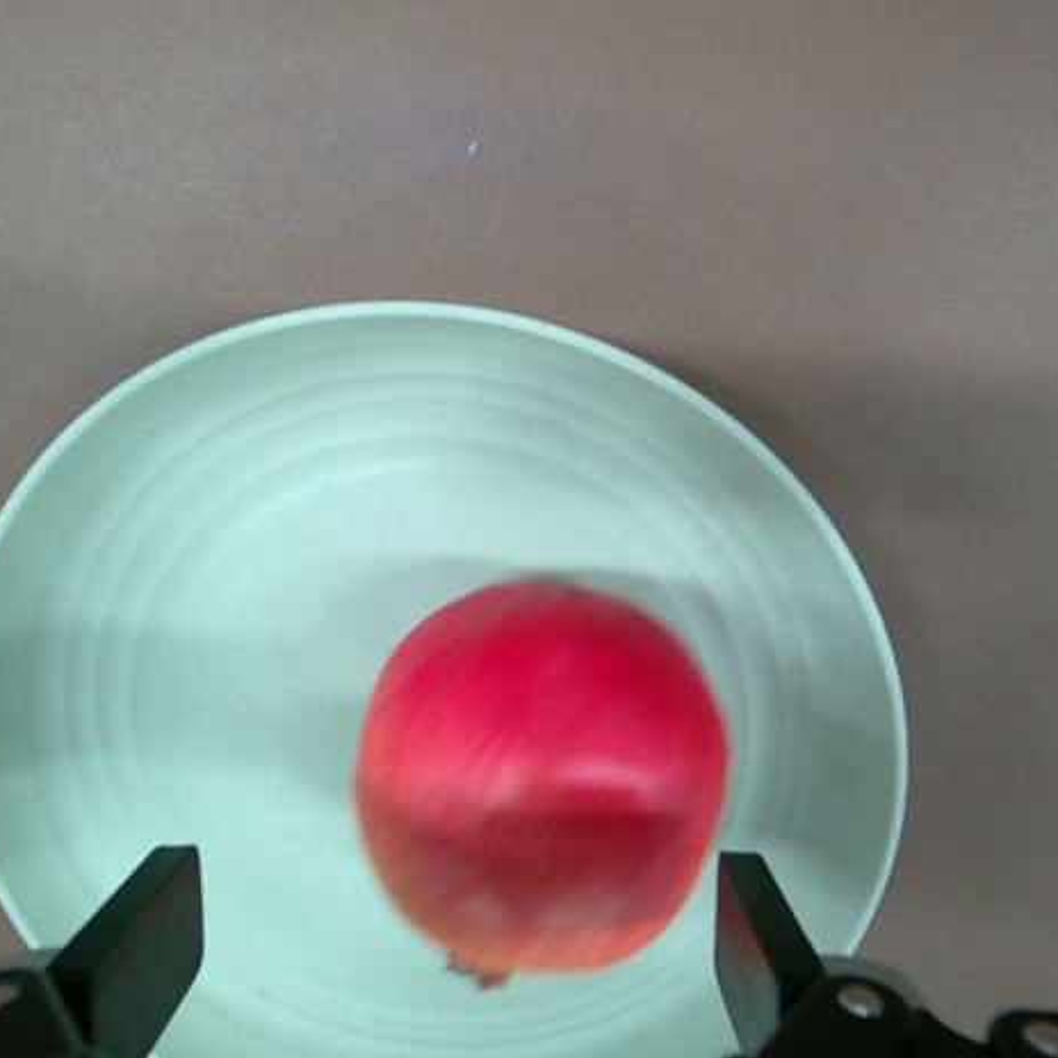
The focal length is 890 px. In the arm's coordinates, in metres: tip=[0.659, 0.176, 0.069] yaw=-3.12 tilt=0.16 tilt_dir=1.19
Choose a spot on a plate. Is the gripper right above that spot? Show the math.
Plate: at (197, 582)
Going straight down, the gripper lands at: (470, 856)
Offset right in the picture ≈ -0.072 m
Offset up in the picture ≈ 0.038 m
Picture right, in the arm's axes = (cos(yaw), sin(yaw)) = (cos(-3.12), sin(-3.12)) = (-1.000, -0.022)
Picture up, in the arm's axes = (-sin(yaw), cos(yaw)) = (0.022, -1.000)
Move = offset right × picture right + offset up × picture up = -0.072 × (-1.000, -0.022) + 0.038 × (0.022, -1.000) = (0.073, -0.036) m
New position = tip + move = (0.659, 0.176) + (0.073, -0.036) = (0.732, 0.140) m
Length of the move = √(0.073² + (-0.036)²) = 0.081 m
Lined up (within 0.02 m)? 0.081 ≥ 0.02, so no
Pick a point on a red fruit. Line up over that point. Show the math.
Red fruit: at (543, 753)
Going straight down, the gripper lands at: (470, 856)
Offset right in the picture ≈ 0.014 m
Offset up in the picture ≈ 0.021 m
Picture right, in the arm's axes = (cos(yaw), sin(yaw)) = (cos(-3.12), sin(-3.12)) = (-1.000, -0.022)
Picture up, in the arm's axes = (-sin(yaw), cos(yaw)) = (0.022, -1.000)
Move = offset right × picture right + offset up × picture up = 0.014 × (-1.000, -0.022) + 0.021 × (0.022, -1.000) = (-0.014, -0.021) m
New position = tip + move = (0.659, 0.176) + (-0.014, -0.021) = (0.645, 0.155) m
Length of the move = √((-0.014)² + (-0.021)²) = 0.025 m
Lined up to begin with (within 0.02 m)? 0.025 ≥ 0.02, so no
